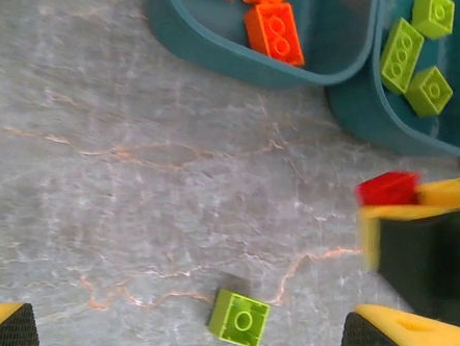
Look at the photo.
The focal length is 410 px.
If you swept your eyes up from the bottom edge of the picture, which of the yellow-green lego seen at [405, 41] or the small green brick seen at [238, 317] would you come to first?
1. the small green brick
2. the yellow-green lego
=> 1. the small green brick
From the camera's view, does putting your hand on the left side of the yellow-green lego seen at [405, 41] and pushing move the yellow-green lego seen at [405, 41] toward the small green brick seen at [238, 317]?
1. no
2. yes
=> 1. no
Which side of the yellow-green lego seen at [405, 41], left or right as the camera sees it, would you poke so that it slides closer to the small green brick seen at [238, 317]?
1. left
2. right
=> 2. right
